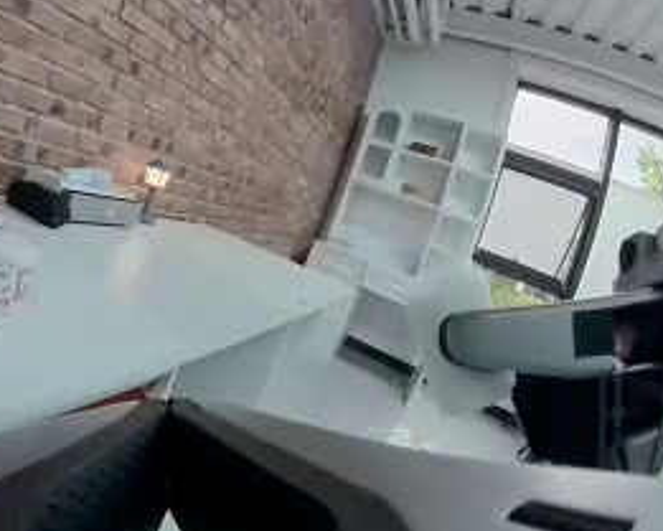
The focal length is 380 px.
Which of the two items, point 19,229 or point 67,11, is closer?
point 19,229

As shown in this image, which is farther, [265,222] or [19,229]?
[265,222]

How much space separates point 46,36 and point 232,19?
74.1 centimetres

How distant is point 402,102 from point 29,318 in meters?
3.341

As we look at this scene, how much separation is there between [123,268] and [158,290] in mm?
85

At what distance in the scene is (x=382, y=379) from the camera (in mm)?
2993

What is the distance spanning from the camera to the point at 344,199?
3096 millimetres

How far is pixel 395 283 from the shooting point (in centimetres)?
276.4

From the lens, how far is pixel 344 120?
2801 mm

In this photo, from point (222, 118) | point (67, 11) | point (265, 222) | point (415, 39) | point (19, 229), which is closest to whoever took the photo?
point (19, 229)

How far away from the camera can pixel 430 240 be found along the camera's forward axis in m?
2.946

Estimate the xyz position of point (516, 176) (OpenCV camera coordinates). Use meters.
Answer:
(1.675, -0.732, 3.551)

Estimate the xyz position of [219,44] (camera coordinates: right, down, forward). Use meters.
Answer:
(-0.323, -0.739, 1.129)

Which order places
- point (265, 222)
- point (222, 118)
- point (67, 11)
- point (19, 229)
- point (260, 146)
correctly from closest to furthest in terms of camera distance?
point (19, 229), point (67, 11), point (222, 118), point (260, 146), point (265, 222)

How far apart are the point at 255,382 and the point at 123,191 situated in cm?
60.4

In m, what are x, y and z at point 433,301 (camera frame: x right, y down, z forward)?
(0.050, 0.018, 0.205)

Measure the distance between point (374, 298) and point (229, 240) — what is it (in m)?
2.159

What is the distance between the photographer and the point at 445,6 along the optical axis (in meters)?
2.909

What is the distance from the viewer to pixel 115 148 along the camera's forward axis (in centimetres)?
87.0

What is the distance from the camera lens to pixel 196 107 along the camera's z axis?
114.1cm

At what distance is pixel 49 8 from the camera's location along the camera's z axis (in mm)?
526

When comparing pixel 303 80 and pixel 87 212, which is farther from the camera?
pixel 303 80

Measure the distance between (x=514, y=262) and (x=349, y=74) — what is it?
7.187 feet
